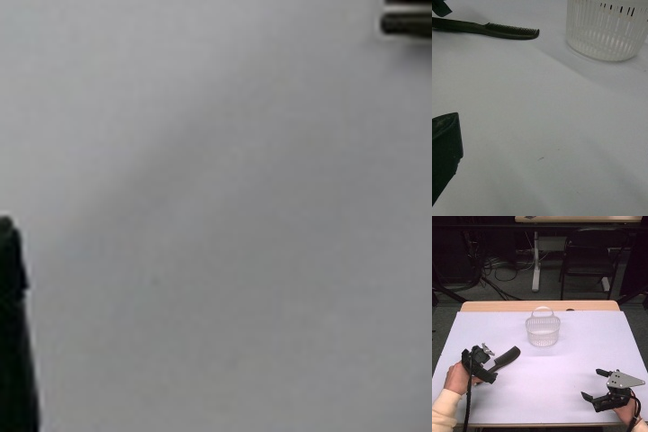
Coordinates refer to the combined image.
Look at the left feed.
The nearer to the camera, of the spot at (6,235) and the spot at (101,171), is the spot at (6,235).
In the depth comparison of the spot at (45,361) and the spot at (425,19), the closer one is the spot at (425,19).
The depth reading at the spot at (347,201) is 0.15 m.
